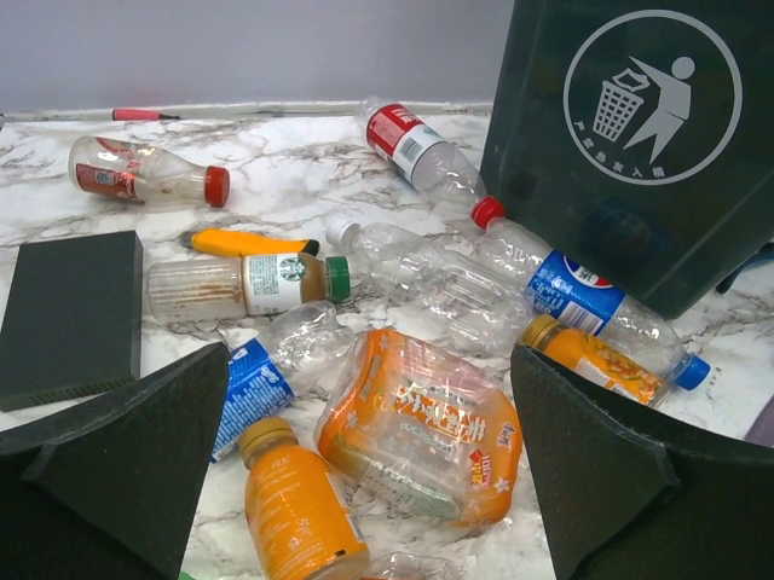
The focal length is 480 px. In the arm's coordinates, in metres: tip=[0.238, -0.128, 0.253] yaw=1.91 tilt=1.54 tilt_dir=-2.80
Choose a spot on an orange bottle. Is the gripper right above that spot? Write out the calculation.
Orange bottle: at (307, 538)
Where the gripper would land: (350, 513)
Offset right in the picture ≈ -0.025 m
Offset up in the picture ≈ -0.018 m
Picture right, in the arm's axes = (cos(yaw), sin(yaw)) = (cos(1.91), sin(1.91)) = (-0.333, 0.943)
Picture up, in the arm's axes = (-sin(yaw), cos(yaw)) = (-0.943, -0.333)
Move = offset right · picture right + offset up · picture up = -0.025 · (-0.333, 0.943) + (-0.018) · (-0.943, -0.333) = (0.025, -0.018) m
New position = tip + move = (0.238, -0.128) + (0.025, -0.018) = (0.263, -0.146) m
Distance to move = √(0.025² + (-0.018)²) = 0.031 m
Lined up (within 0.02 m)? 0.031 ≥ 0.02, so no
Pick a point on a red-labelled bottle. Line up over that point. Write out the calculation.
Red-labelled bottle: at (133, 172)
Where the gripper would land: (350, 513)
Offset right in the picture ≈ -0.238 m
Offset up in the picture ≈ 0.317 m
Picture right, in the arm's axes = (cos(yaw), sin(yaw)) = (cos(1.91), sin(1.91)) = (-0.333, 0.943)
Picture up, in the arm's axes = (-sin(yaw), cos(yaw)) = (-0.943, -0.333)
Move = offset right · picture right + offset up · picture up = -0.238 · (-0.333, 0.943) + 0.317 · (-0.943, -0.333) = (-0.220, -0.330) m
New position = tip + move = (0.238, -0.128) + (-0.220, -0.330) = (0.018, -0.458) m
Distance to move = √((-0.220)² + (-0.330)²) = 0.397 m
Lined up to begin with (within 0.02 m)? 0.397 ≥ 0.02, so no
